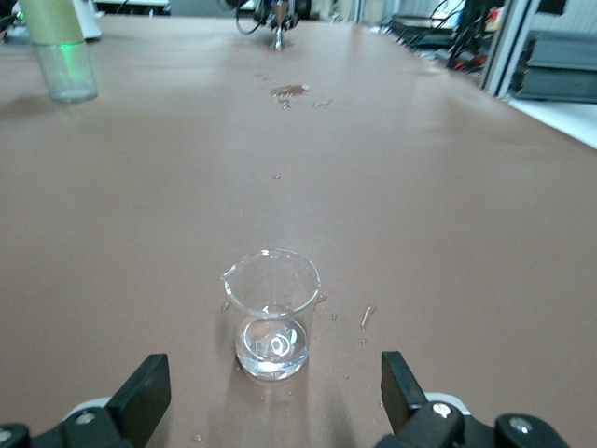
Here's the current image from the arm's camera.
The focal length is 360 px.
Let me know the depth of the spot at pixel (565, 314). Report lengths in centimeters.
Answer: The spot at pixel (565, 314) has a depth from the camera of 25.7 centimeters.
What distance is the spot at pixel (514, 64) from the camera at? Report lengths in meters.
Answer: Measured from the camera, the spot at pixel (514, 64) is 0.675 meters away.
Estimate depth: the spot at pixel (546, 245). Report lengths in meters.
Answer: The camera sees the spot at pixel (546, 245) at a depth of 0.321 meters.
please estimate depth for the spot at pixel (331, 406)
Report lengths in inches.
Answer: The z-distance from the camera to the spot at pixel (331, 406) is 7.7 inches.
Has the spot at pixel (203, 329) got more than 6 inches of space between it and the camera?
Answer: Yes.
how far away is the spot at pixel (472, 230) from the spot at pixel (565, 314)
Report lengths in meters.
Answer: The 3D distance between the spot at pixel (565, 314) and the spot at pixel (472, 230) comes to 0.104 meters.
